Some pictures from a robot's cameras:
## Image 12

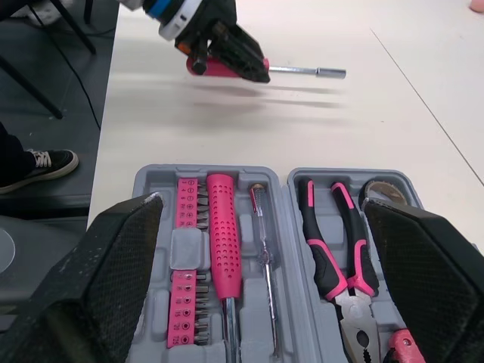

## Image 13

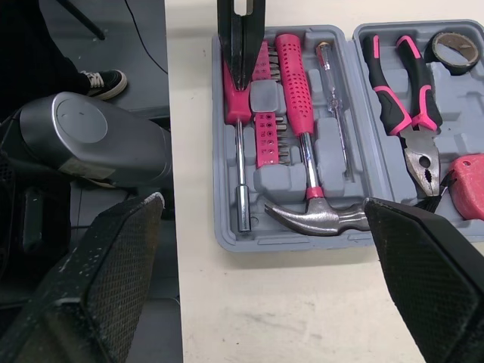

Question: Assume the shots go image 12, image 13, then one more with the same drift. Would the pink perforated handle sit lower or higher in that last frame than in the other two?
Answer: higher

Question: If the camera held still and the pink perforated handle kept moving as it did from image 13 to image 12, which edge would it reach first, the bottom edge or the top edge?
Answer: the bottom edge

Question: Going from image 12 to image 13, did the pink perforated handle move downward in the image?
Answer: no

